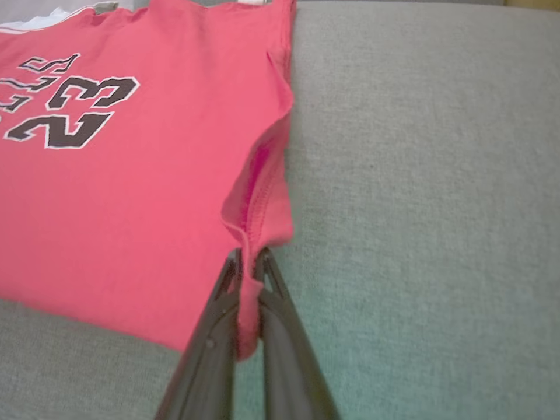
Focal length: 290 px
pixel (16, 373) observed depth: 13.1 centimetres.
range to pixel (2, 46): 26.9 centimetres.
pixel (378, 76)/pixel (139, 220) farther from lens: Pixel (378, 76).
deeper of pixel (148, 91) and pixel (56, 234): Pixel (148, 91).
